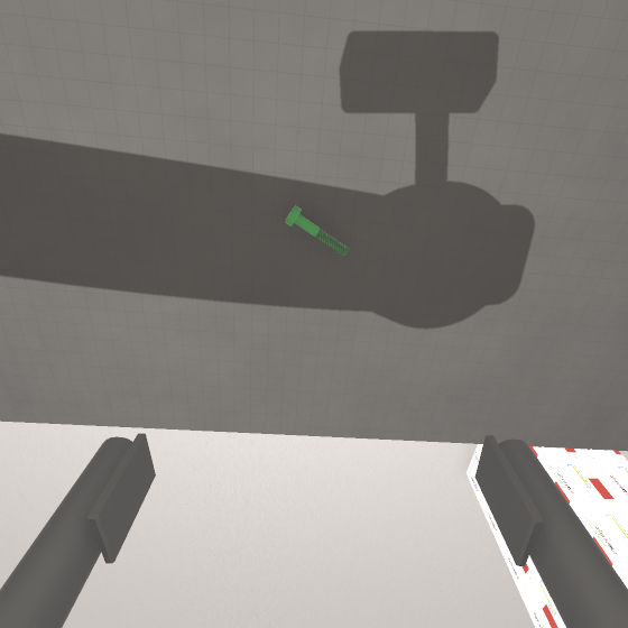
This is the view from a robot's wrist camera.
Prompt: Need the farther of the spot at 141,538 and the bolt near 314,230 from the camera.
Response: It's the spot at 141,538.

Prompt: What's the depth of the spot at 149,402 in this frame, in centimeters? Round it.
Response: It's about 38 cm away.

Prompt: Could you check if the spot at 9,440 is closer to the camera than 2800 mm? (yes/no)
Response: Yes.

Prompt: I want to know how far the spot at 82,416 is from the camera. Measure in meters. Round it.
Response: Its depth is about 0.38 m.

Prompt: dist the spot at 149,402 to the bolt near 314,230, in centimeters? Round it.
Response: 24 cm or so.

